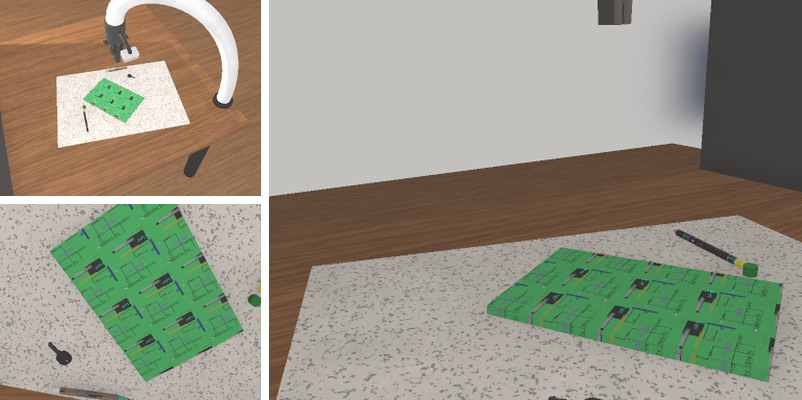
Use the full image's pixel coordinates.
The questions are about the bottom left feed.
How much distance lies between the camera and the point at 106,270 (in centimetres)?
35.7

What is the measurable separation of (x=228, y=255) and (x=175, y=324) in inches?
4.58

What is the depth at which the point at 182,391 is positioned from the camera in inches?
17.27

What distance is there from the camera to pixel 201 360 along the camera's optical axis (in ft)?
1.374

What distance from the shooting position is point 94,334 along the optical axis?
0.400m

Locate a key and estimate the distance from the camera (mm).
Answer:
[61,355], 408 mm

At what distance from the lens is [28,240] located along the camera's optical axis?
13.83 inches

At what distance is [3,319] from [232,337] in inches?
13.47

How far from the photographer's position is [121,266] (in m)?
0.356

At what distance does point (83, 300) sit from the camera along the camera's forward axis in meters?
0.382

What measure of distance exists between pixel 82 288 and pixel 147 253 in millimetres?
99

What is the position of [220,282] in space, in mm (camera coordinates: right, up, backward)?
(125, 27, -376)

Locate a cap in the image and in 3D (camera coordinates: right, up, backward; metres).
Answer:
[254, 300], at (0.171, 0.002, -0.374)

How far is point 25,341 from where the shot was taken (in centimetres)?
40.3

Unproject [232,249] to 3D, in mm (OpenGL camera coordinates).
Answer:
(135, 69, -361)

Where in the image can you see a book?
(149,282)
